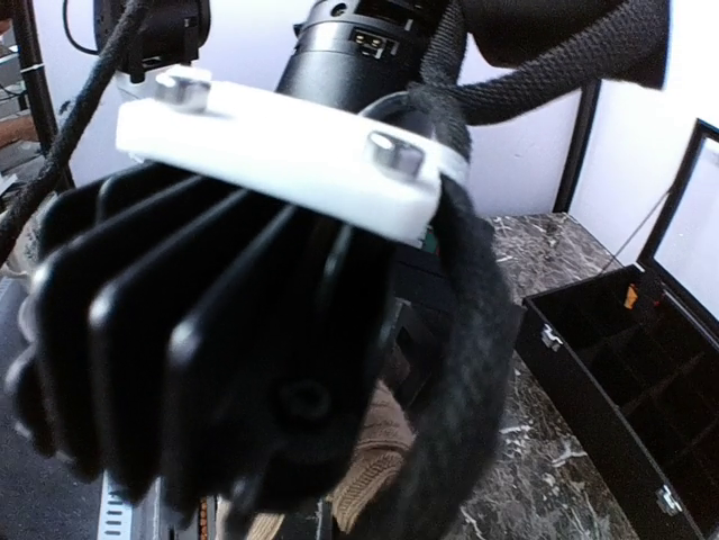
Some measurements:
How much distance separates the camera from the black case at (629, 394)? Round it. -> 35 cm
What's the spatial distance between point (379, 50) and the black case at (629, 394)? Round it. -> 45 cm
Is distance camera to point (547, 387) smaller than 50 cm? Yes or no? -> Yes
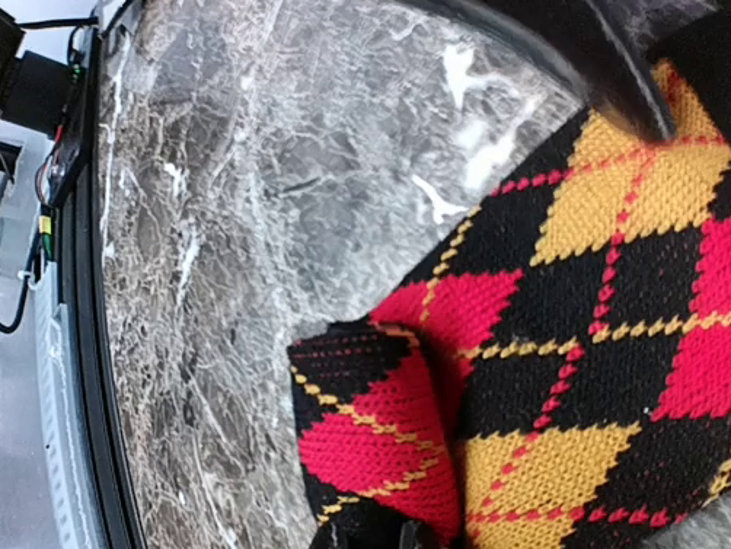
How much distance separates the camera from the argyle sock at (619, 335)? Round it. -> 8 cm
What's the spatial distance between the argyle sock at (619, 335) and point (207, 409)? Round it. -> 13 cm
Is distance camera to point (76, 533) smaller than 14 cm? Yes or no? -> No
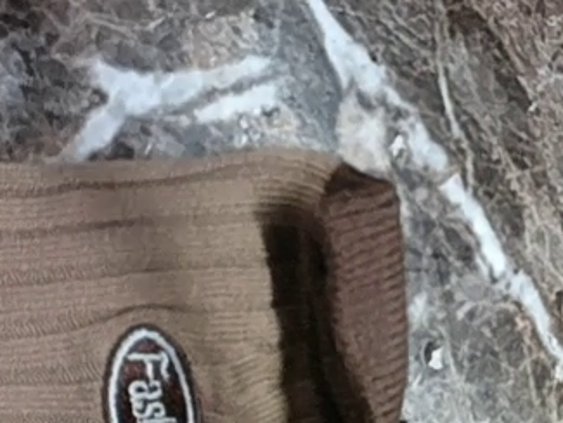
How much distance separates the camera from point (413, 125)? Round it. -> 11 cm
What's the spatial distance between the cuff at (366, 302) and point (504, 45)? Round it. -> 7 cm
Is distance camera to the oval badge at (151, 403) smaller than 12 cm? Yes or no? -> Yes
